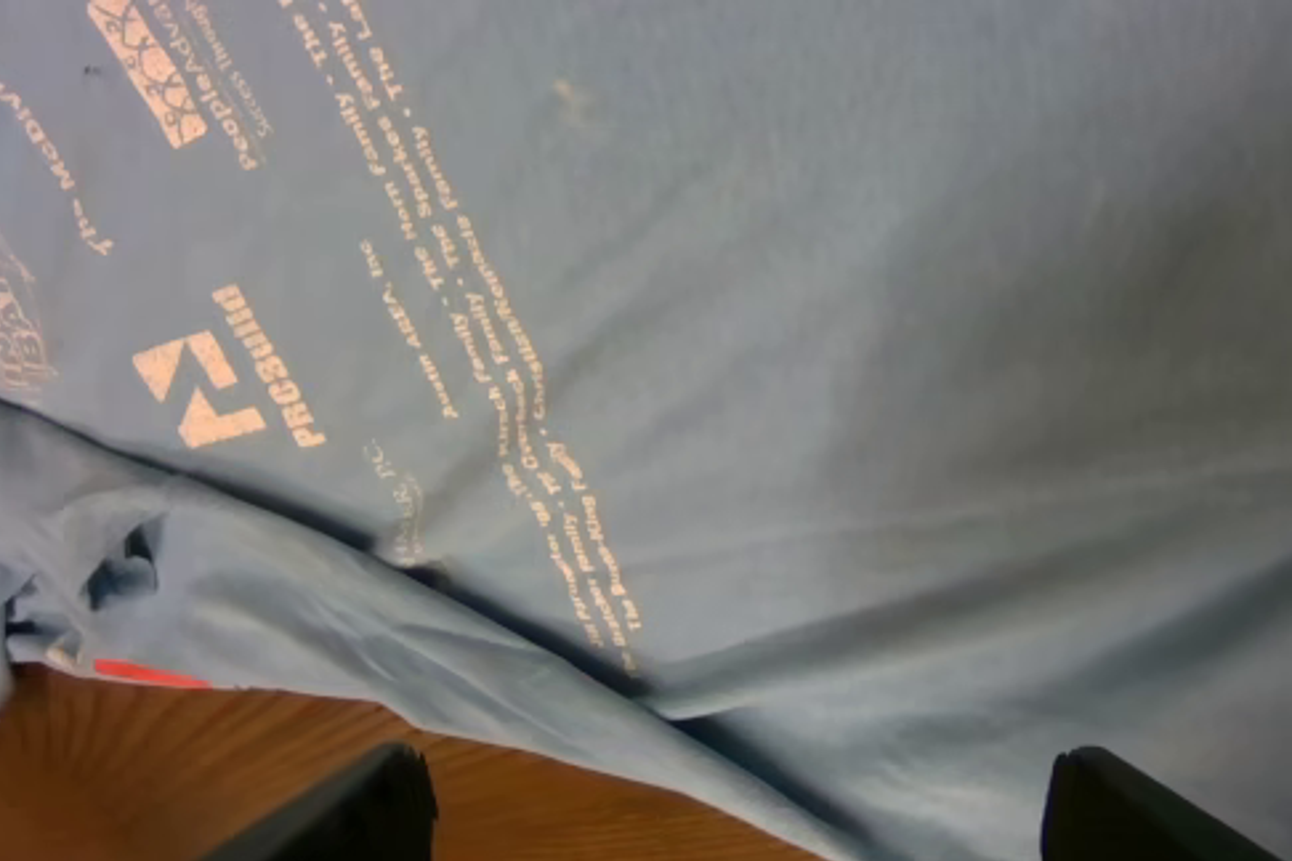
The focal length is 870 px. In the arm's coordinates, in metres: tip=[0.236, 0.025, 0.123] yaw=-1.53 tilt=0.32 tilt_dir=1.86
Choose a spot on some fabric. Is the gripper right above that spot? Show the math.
Fabric: pixel (836, 399)
Where the gripper would land: (913, 361)
Gap right in the picture ≈ -0.019 m
Gap up in the picture ≈ -0.012 m
Picture right, in the arm's axes = (cos(yaw), sin(yaw)) = (cos(-1.53), sin(-1.53)) = (0.041, -0.999)
Picture up, in the arm's axes = (-sin(yaw), cos(yaw)) = (0.999, 0.041)
Move = gap right · picture right + gap up · picture up = -0.019 · (0.041, -0.999) + (-0.012) · (0.999, 0.041) = (-0.013, 0.018) m
Target = tip + move = (0.236, 0.025) + (-0.013, 0.018) = (0.223, 0.043) m
Length of the move = √((-0.013)² + 0.018²) = 0.022 m
Lined up (within 0.02 m)? 0.022 ≥ 0.02, so no
